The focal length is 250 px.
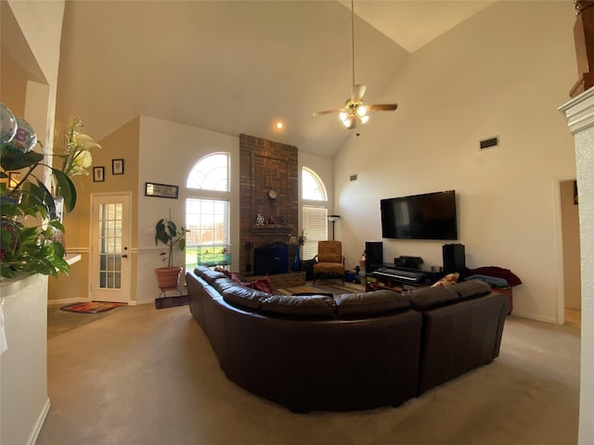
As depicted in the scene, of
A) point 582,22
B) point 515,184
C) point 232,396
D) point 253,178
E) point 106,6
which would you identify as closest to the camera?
point 582,22

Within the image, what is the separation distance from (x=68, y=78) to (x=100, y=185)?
1739 mm

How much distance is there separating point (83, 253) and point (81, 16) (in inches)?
144

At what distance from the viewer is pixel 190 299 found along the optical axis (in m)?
3.74

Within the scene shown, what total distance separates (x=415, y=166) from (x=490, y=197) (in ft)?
4.93

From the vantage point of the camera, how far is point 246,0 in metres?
3.51

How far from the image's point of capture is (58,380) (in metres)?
2.22

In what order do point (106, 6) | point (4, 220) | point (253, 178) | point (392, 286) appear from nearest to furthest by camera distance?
point (4, 220)
point (106, 6)
point (392, 286)
point (253, 178)

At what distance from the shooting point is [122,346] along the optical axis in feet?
9.41

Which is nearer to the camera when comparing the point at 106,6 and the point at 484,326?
the point at 484,326

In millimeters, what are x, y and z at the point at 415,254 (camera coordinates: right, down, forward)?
(2430, 657, 5188)

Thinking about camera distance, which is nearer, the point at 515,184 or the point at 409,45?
the point at 515,184

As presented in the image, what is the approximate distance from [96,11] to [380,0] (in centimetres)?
391

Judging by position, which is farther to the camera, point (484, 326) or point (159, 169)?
point (159, 169)

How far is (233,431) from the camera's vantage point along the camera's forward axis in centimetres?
165

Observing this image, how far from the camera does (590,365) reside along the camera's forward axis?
671 millimetres

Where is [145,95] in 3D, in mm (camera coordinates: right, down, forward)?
(-2639, -2203, 4395)

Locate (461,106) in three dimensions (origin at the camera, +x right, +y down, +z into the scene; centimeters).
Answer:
(293, -207, 449)

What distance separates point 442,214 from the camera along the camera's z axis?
15.3ft

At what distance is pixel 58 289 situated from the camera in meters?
4.45

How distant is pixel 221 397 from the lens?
1.98m

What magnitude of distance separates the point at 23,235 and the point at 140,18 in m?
3.62

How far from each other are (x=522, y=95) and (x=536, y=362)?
3.68 m
